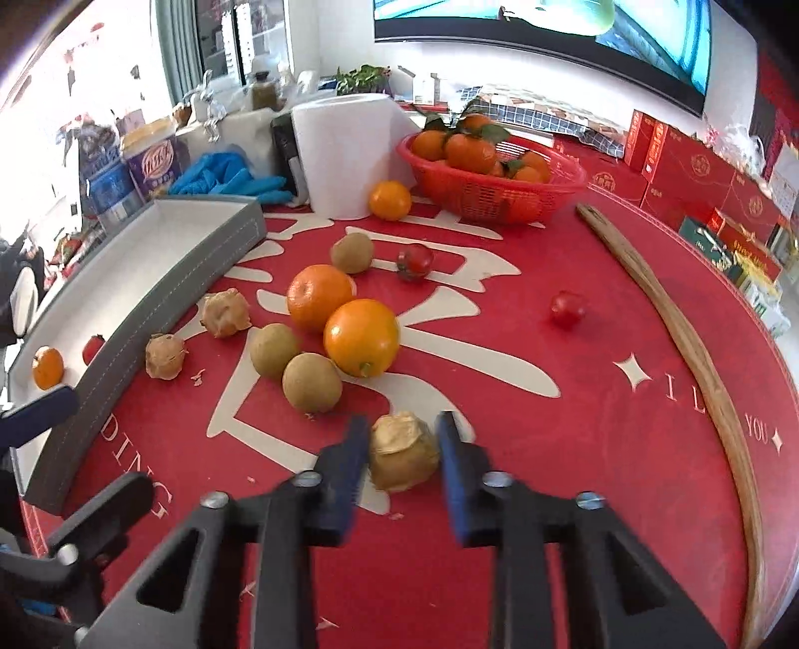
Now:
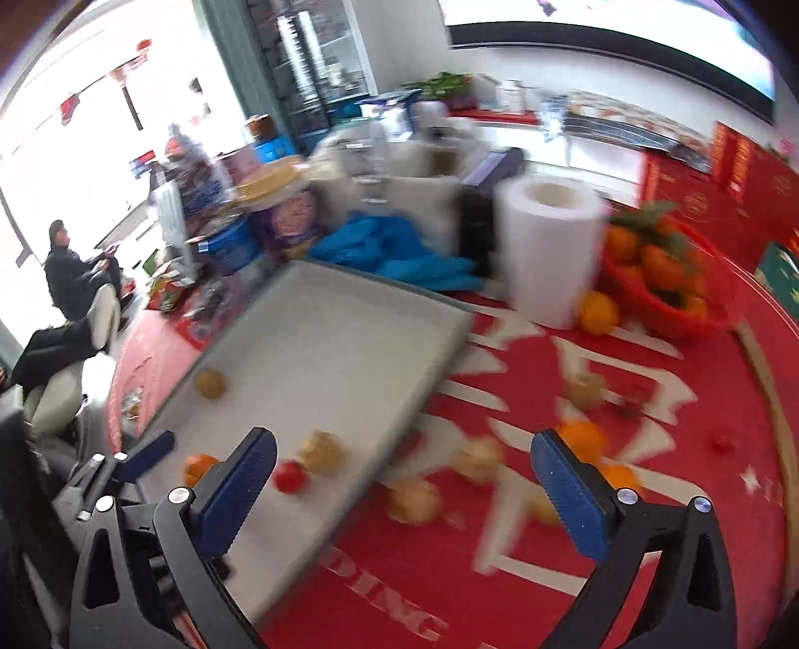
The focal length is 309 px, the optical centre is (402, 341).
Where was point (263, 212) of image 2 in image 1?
[134, 159]
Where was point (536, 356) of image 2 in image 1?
[315, 239]
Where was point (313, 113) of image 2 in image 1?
hidden
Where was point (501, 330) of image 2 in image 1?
[295, 227]
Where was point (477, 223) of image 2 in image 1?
[285, 142]
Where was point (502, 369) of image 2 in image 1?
[279, 252]
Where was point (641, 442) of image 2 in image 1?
[429, 307]
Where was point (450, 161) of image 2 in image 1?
[270, 97]
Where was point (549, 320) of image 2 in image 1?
[345, 215]
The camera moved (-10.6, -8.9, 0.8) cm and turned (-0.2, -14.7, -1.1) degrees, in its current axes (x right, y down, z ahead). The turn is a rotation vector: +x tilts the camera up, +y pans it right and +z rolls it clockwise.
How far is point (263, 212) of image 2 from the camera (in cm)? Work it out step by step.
In image 1: (134, 159)
Lens distortion: too large to triangulate
Estimated depth ≈ 26.5 cm
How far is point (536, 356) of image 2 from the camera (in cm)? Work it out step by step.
In image 1: (315, 239)
Lens distortion: too large to triangulate
Estimated depth ≈ 22.0 cm
